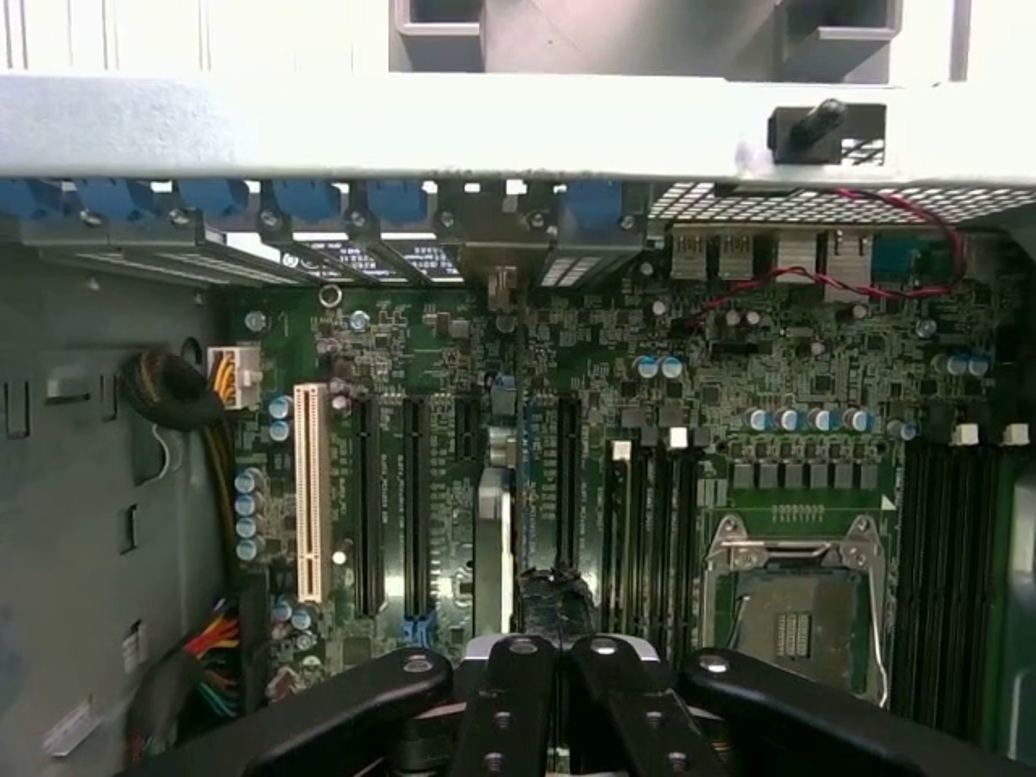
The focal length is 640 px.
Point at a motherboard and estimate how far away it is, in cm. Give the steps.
Location: (635, 436)
Endpoints: (241, 472), (995, 482)
Span in pixels = sqrt((995 - 241)**2 + (482 - 472)**2) = 754 px
True span ~ 30.6 cm
Distance = focal length * true span / span in pixels = 640 * 30.6 / 754 = 26.0 cm
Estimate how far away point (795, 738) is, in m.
0.087
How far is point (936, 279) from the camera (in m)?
0.255
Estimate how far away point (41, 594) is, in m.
0.163
